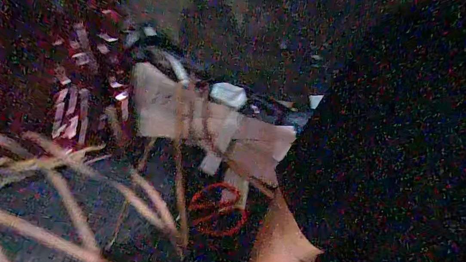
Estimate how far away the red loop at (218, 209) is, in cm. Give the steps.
Edges: (188, 209), (245, 209)
True size ≈ 11.8 cm
Apparent size = 245 − 188 = 57 px
Focal length ≈ 320 px
Depth = focal length × true size ÷ apparent size = 320 × 11.8 ÷ 57 = 66.2 cm
